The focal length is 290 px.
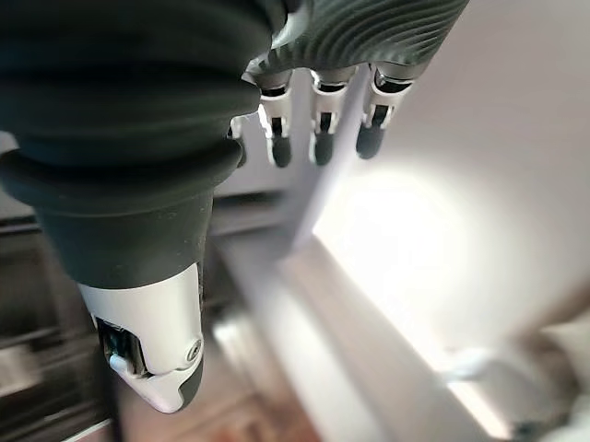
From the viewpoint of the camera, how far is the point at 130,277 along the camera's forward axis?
0.221ft

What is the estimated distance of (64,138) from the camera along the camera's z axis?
4.5 centimetres

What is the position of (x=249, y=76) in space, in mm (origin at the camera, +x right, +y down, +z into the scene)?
(-10, -51, 94)

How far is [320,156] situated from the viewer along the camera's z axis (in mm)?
162

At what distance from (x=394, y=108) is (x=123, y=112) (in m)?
0.133

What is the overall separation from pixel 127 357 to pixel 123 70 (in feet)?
0.251

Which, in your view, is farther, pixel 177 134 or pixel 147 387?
pixel 147 387

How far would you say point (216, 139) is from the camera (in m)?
0.058

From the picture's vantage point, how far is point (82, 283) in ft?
0.234

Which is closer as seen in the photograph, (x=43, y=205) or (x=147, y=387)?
(x=43, y=205)

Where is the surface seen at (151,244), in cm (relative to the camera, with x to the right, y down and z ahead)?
(-2.9, 0.2, 6.4)

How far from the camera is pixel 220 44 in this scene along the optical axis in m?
0.047

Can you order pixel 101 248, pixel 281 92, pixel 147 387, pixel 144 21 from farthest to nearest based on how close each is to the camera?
pixel 281 92 > pixel 147 387 > pixel 101 248 > pixel 144 21

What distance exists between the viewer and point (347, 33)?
0.221 ft

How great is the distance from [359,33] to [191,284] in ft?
0.250

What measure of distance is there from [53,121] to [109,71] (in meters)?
0.012

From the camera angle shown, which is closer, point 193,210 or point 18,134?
point 18,134

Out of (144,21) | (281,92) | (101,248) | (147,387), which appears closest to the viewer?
(144,21)

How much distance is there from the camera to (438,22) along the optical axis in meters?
0.069

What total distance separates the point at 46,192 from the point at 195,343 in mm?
65

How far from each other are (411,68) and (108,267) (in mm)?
107

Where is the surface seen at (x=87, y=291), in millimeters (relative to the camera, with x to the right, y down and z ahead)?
(-49, 14, 74)

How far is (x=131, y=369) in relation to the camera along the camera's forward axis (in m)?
0.087
